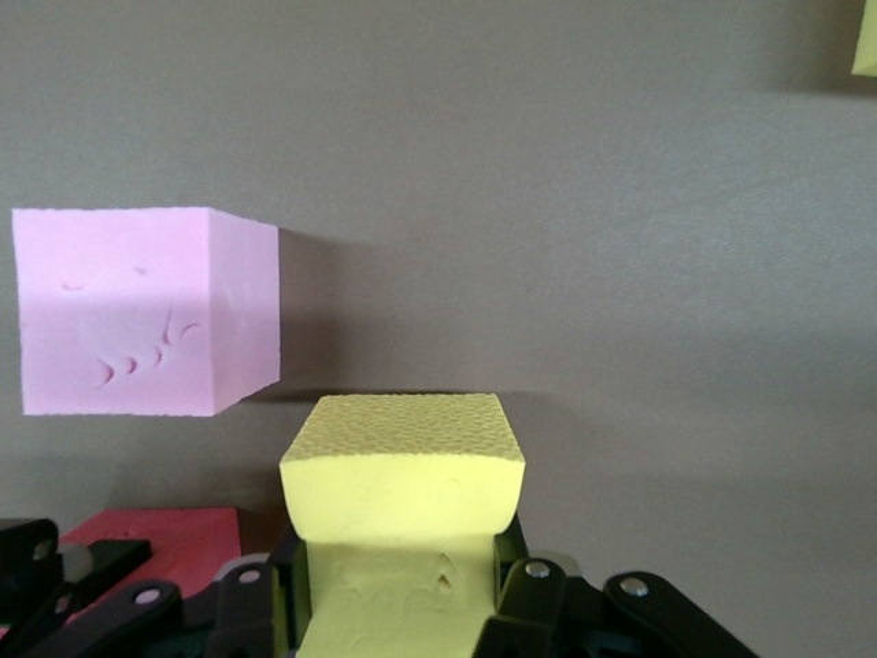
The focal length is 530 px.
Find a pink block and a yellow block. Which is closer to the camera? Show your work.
Pink block: pixel (144, 313), depth ≈ 15.7 cm
Yellow block: pixel (403, 494), depth ≈ 13.0 cm
Compare the depths: 13.0 < 15.7
Closer to the camera: yellow block
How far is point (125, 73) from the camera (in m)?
0.21
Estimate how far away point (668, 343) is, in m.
0.21
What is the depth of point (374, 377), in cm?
21.5
